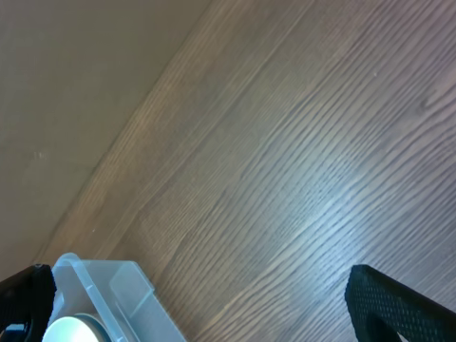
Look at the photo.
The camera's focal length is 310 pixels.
What depth does the camera see the container located at x=104, y=286 at? Report lengths in millimeters. No need to be exact.
Answer: I'd say 437 millimetres.
Shift needed to aim at the container located at x=104, y=286, excluding any forward motion? Report lengths in millimeters. No need to be exact.
Answer: Move 131 millimetres to the left and 261 millimetres down.
